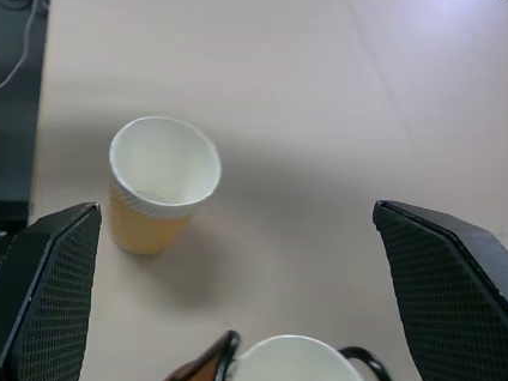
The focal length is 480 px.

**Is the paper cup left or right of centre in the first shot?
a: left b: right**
a

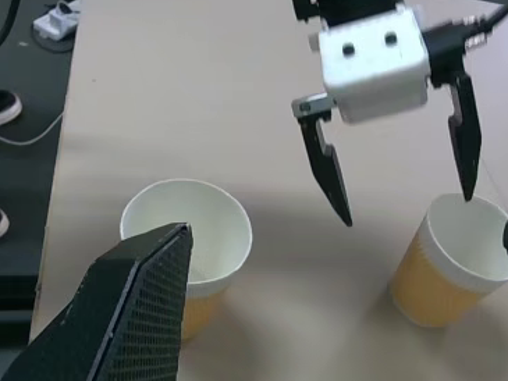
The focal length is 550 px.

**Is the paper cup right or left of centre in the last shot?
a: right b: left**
a

